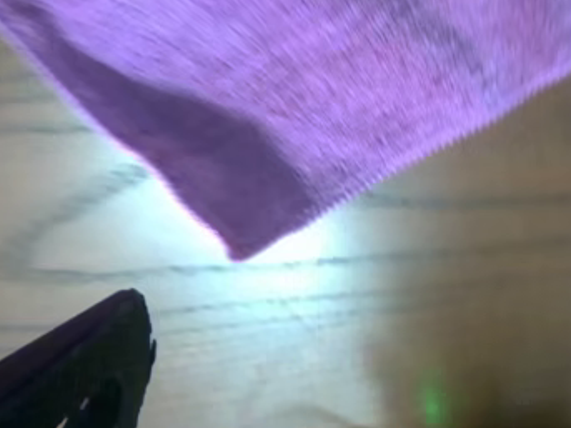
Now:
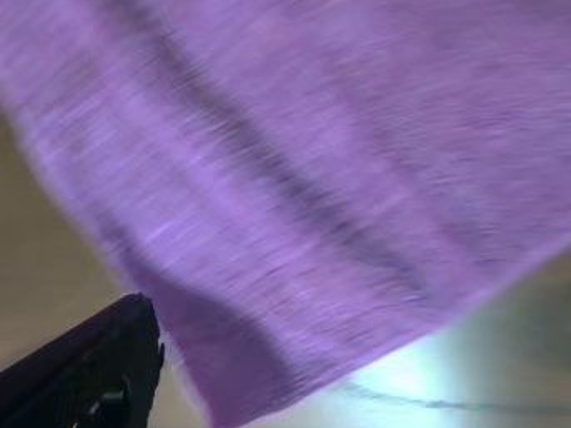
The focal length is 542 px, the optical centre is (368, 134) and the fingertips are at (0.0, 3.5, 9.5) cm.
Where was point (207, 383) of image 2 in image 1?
[205, 205]
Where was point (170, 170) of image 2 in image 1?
out of view
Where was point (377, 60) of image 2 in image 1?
out of view
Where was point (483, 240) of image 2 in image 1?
[561, 13]
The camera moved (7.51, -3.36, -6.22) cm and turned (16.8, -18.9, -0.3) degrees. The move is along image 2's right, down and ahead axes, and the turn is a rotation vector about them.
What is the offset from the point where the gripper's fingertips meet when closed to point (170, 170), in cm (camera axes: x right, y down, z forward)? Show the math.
Match in image 1: out of view, so can't triangulate
Estimated depth ≈ 25.0 cm
Right of the camera = (x - centre x) × depth / focal length = (170 - 368) × 25.0 / 542 = -9.1 cm
Down from the camera = (y - centre y) × depth / focal length = (170 - 134) × 25.0 / 542 = 1.7 cm
From the fingertips = (right, down, depth) - fingertips = (-9.1, 1.7, 25.0) - (0.0, 3.5, 9.5) = (-9.1, -1.8, 15.5) cm
Is that point where the fingertips would close? no
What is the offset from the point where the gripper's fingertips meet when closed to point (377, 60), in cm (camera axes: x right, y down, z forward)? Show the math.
Match in image 1: out of view, so can't triangulate
Estimated depth ≈ 21.8 cm
Right of the camera = (x - centre x) × depth / focal length = (377 - 368) × 21.8 / 542 = 0.4 cm
Down from the camera = (y - centre y) × depth / focal length = (60 - 134) × 21.8 / 542 = -3.0 cm
From the fingertips = (right, down, depth) - fingertips = (0.4, -3.0, 21.8) - (0.0, 3.5, 9.5) = (0.4, -6.5, 12.3) cm
Is that point where the fingertips would close? no
